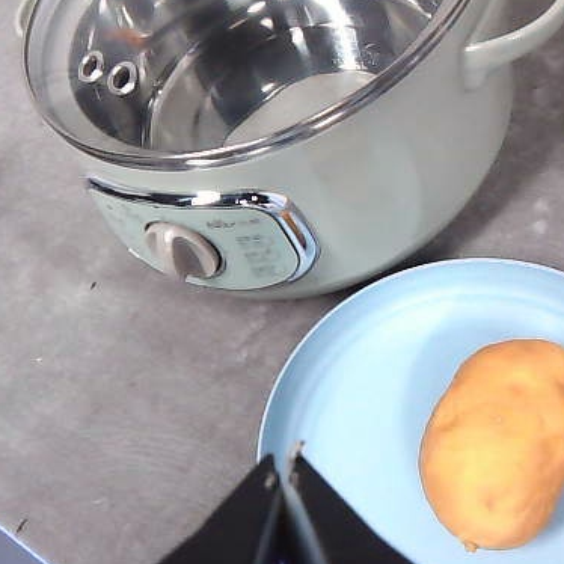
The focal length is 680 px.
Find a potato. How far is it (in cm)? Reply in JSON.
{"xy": [501, 441], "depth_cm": 27.2}
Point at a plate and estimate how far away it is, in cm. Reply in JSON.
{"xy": [356, 391], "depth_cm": 36.0}
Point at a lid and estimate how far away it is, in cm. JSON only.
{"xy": [169, 74], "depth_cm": 41.6}
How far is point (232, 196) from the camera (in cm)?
29.7
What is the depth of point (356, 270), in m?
0.354
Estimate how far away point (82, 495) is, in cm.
38.8
